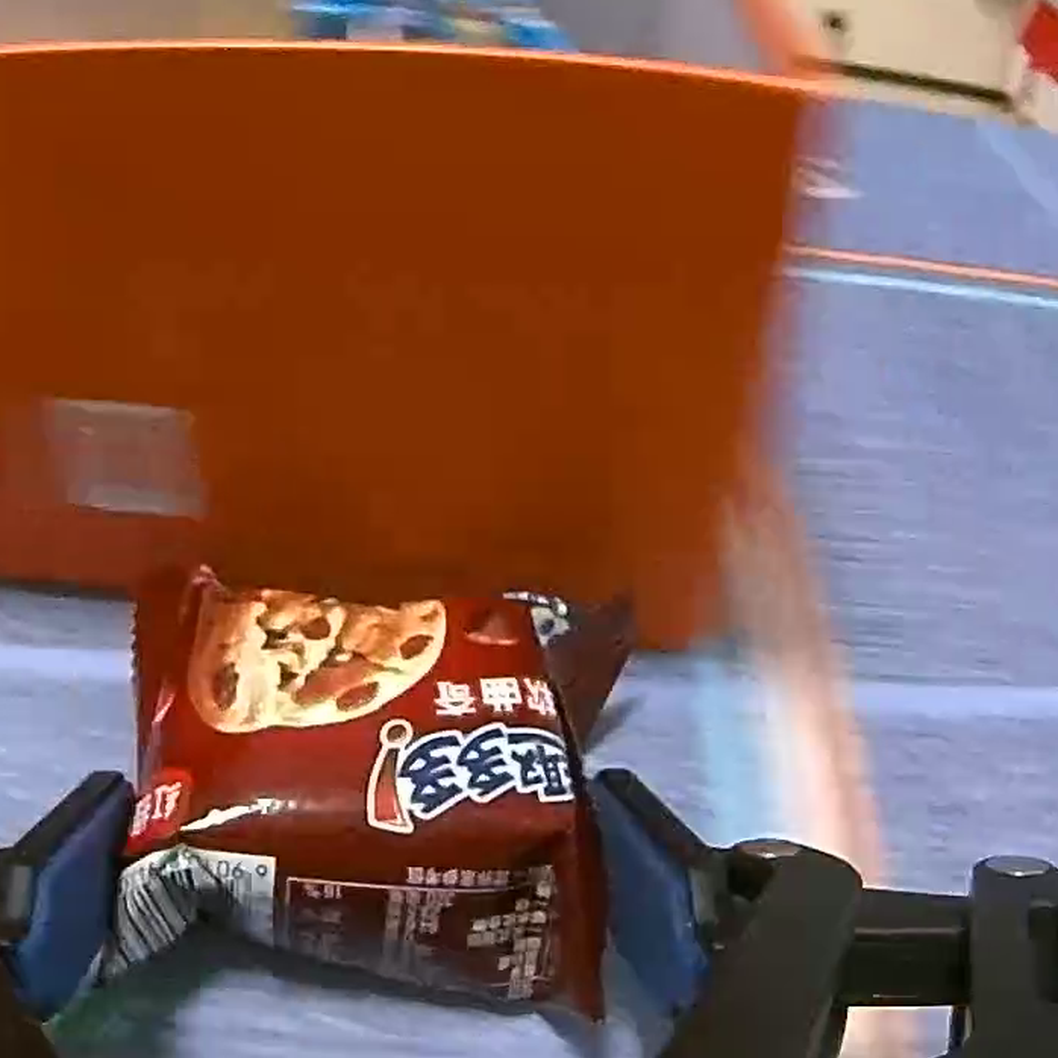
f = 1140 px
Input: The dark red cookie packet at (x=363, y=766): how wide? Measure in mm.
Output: Roughly 52 millimetres.
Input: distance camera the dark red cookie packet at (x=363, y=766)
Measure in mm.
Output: Its depth is about 126 millimetres.
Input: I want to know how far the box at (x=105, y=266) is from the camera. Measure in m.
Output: 0.156 metres, roughly.
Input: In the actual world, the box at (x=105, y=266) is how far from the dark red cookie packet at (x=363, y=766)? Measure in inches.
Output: It comes to 3.1 inches.
